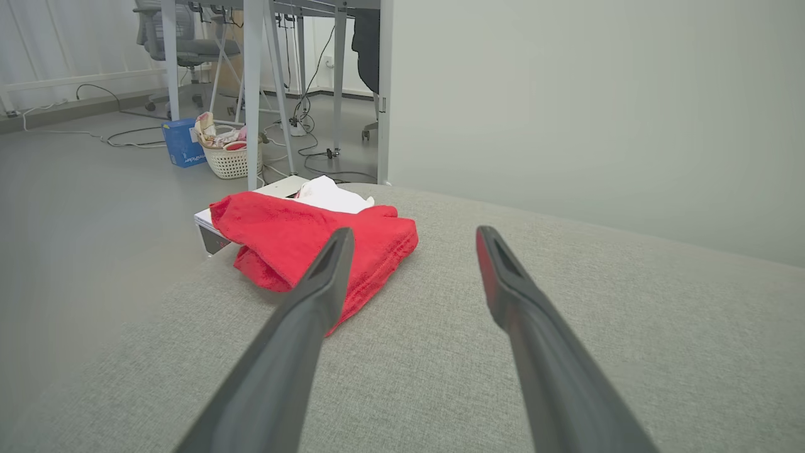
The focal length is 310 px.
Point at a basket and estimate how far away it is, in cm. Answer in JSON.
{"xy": [227, 161], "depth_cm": 133.0}
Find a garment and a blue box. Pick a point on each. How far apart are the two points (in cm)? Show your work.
Garment: pixel (283, 228), depth ≈ 29.1 cm
Blue box: pixel (185, 151), depth ≈ 142.3 cm
Difference across the image ≈ 96.0 cm
Depth difference = 142.3 - 29.1 = 113.2 cm
Distance = √(difference across the image² + depth difference²) = √(96.0² + 113.2²) = 148.4 cm
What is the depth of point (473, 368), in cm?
23.2
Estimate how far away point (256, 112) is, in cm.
102.4
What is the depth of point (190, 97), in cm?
230.8
